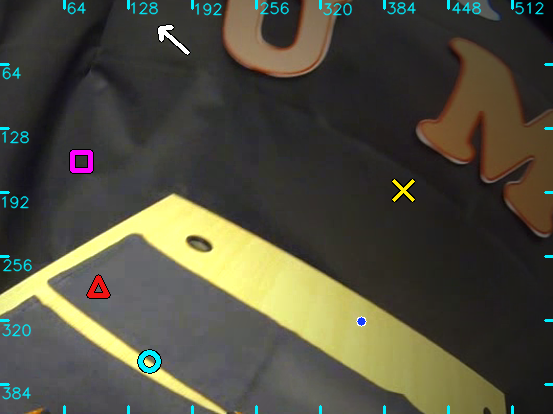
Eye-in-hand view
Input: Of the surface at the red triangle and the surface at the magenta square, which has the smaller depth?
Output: surface at the red triangle
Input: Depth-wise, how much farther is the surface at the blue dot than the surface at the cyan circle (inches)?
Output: 13.2
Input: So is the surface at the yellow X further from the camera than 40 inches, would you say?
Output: No
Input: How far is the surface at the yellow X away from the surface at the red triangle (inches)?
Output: 26.0
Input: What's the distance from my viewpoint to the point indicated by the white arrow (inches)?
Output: 30.7
